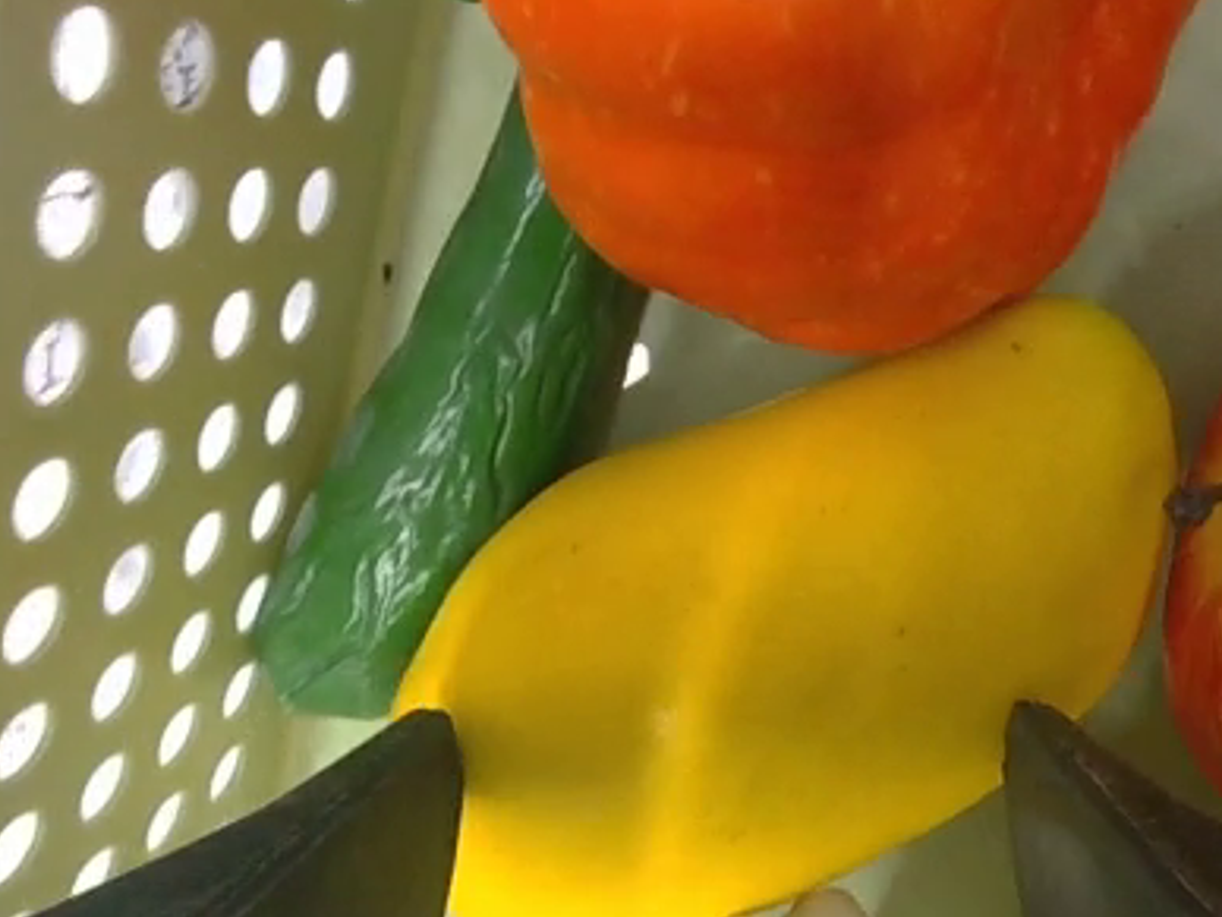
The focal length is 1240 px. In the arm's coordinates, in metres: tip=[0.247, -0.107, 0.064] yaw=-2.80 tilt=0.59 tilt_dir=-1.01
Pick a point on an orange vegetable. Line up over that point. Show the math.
Orange vegetable: at (845, 58)
Going straight down, the gripper lands at: (735, 740)
Offset right in the image ≈ 0.016 m
Offset up in the image ≈ 0.074 m
Image right, in the arm's axes = (cos(yaw), sin(yaw)) = (cos(-2.80), sin(-2.80)) = (-0.942, -0.335)
Image up, in the arm's axes = (-sin(yaw), cos(yaw)) = (0.335, -0.942)
Move = offset right × image right + offset up × image up = 0.016 × (-0.942, -0.335) + 0.074 × (0.335, -0.942) = (0.010, -0.075) m
Target = tip + move = (0.247, -0.107) + (0.010, -0.075) = (0.257, -0.182) m
Length of the move = √(0.010² + (-0.075)²) = 0.076 m
Lined up already (within 0.02 m)? 0.076 ≥ 0.02, so no
